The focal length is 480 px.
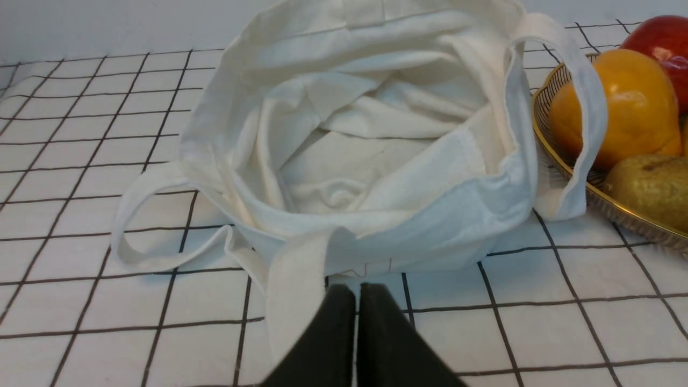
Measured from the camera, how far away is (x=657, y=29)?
0.37 meters

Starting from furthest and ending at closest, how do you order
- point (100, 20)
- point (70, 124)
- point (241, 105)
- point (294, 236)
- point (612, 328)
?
1. point (100, 20)
2. point (70, 124)
3. point (241, 105)
4. point (612, 328)
5. point (294, 236)

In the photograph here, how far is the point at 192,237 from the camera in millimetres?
316

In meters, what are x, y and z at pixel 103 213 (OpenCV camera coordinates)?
(-0.168, 0.009, 0.338)

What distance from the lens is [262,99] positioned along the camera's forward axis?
0.33 m

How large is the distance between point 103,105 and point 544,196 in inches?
15.10

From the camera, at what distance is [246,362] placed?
25.1 cm

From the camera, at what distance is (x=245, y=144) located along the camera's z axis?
11.34 inches

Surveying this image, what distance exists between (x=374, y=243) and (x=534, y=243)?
0.439ft

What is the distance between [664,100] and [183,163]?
31.0cm

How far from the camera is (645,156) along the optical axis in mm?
310

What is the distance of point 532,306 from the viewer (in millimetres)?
274

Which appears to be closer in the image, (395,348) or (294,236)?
(395,348)

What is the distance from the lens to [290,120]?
13.80 inches

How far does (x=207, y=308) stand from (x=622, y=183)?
25.8cm

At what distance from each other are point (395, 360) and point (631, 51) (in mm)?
354

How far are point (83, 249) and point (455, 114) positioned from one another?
263 mm

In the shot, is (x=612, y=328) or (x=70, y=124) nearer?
(x=612, y=328)

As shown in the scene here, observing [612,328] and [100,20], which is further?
[100,20]

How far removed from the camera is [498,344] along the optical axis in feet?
0.84

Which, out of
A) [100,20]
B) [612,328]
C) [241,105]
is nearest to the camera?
[612,328]

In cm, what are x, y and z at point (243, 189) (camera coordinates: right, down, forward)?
(-5.3, -0.5, 24.9)

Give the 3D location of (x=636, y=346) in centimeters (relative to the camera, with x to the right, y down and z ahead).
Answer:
(15.2, 7.7, 25.5)
